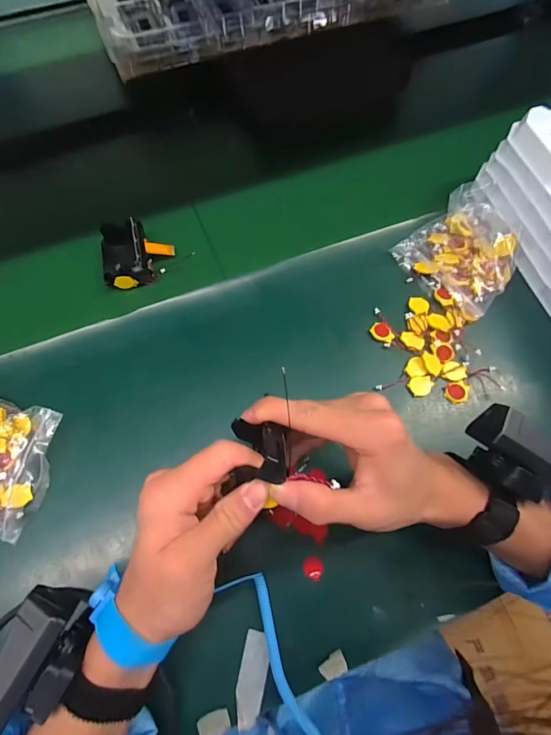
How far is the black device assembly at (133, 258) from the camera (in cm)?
41.6
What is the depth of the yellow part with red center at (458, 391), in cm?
36.2
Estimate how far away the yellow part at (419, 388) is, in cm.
36.4
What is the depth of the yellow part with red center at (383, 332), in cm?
38.5
